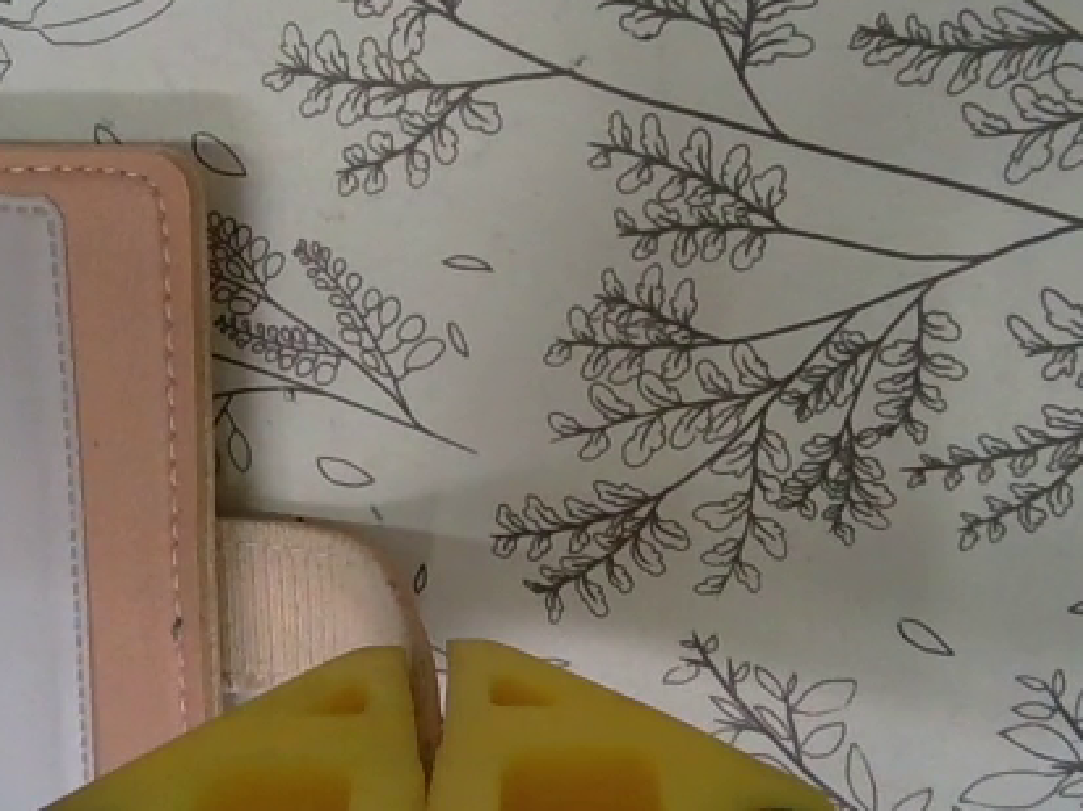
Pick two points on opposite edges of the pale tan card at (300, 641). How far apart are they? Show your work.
Physical size ≈ 2.5 cm
Edges: (221, 641), (428, 641)
Size in the image = 428 − 221 = 207 px
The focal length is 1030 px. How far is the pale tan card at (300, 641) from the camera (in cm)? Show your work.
Distance from the camera = focal length × physical size ÷ size in the image = 1030 × 2.5 ÷ 207 = 12.4 cm
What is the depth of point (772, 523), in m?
0.102
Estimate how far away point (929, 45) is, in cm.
9.1
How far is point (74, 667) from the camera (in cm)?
12.1
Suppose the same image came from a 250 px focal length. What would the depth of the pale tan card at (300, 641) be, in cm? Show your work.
Distance from the camera = focal length × physical size ÷ size in the image = 250 × 2.5 ÷ 207 = 3.0 cm
